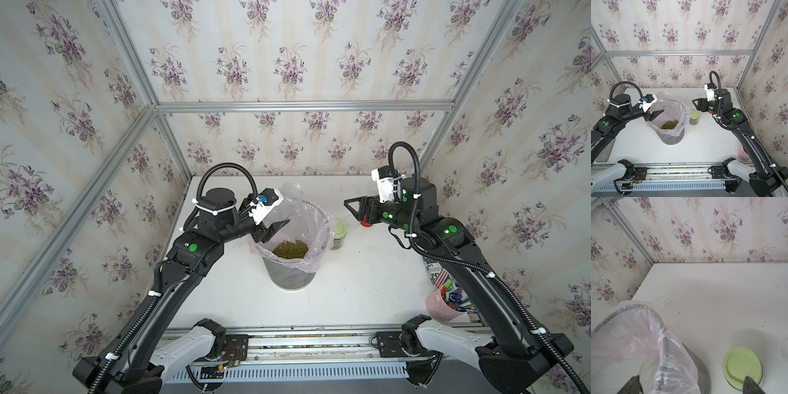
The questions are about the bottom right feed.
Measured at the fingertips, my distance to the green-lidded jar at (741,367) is 245 millimetres.
